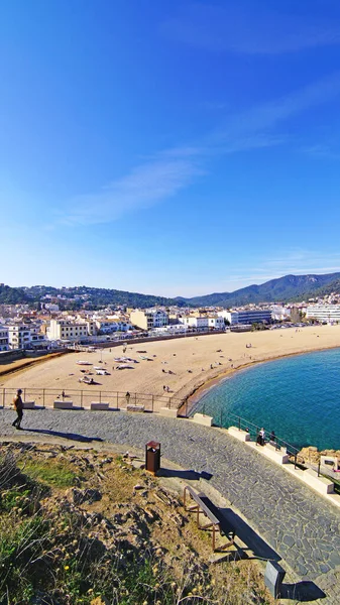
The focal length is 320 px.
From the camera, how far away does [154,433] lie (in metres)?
12.2

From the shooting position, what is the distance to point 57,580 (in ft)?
13.2

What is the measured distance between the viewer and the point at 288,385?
112 ft

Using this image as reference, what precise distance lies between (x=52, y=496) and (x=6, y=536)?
7.59 ft

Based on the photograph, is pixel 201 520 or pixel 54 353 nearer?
pixel 201 520

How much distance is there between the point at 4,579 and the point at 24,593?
273 millimetres

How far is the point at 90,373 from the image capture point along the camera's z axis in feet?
123

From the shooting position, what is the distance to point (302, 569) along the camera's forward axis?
19.7 ft

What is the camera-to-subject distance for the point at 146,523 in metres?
6.44

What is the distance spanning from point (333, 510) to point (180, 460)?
4.26 m

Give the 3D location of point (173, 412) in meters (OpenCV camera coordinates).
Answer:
(0.13, 4.90, 14.29)

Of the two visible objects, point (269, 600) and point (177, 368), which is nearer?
point (269, 600)

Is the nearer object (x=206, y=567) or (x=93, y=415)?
(x=206, y=567)

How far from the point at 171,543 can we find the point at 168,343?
200 ft

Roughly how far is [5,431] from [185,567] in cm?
930

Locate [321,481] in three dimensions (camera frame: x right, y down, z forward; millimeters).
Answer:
(4032, 4771, 8578)

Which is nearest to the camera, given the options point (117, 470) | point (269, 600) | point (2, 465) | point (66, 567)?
point (66, 567)

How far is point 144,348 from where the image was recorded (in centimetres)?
5922

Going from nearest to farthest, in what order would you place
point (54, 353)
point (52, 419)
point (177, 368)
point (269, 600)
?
point (269, 600) → point (52, 419) → point (177, 368) → point (54, 353)

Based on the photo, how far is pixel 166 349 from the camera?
5775 cm

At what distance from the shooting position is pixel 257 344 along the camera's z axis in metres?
66.0

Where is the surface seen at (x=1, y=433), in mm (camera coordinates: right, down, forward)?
(-6152, 4771, 11758)

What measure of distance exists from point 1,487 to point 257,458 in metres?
7.66
